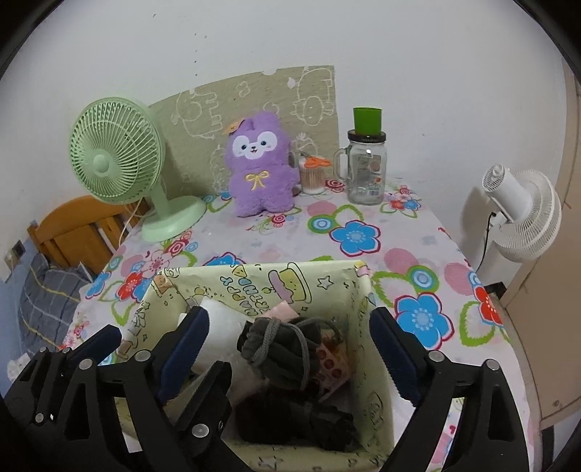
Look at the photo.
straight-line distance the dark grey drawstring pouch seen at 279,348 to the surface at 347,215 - 12 inches
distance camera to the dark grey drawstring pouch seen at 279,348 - 5 inches
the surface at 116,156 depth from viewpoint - 10 inches
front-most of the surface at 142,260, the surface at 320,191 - the surface at 142,260
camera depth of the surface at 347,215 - 16 inches
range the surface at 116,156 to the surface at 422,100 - 25 inches
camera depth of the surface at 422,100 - 15 inches
